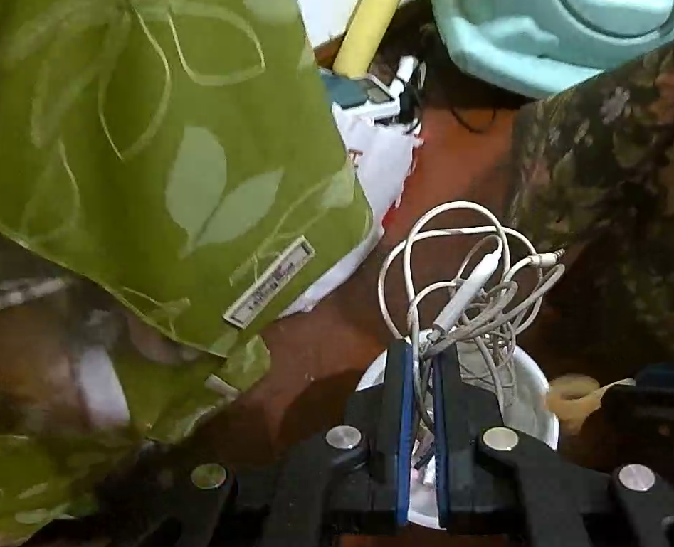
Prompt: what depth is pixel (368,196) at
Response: approximately 21.5in

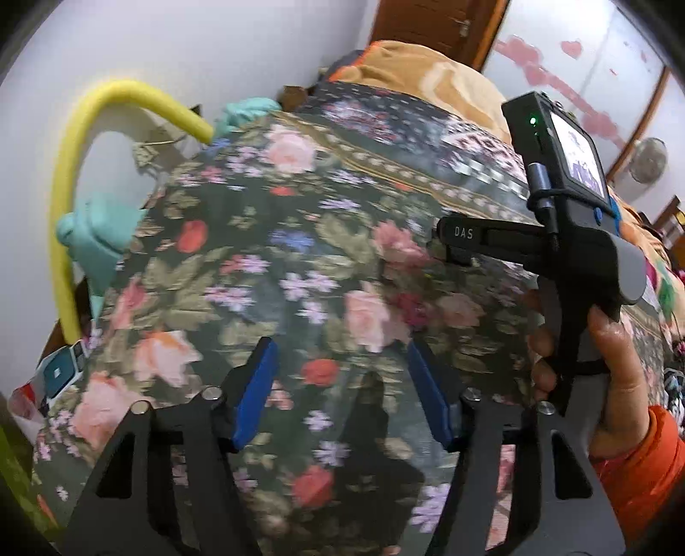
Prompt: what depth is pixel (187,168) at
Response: approximately 7.2in

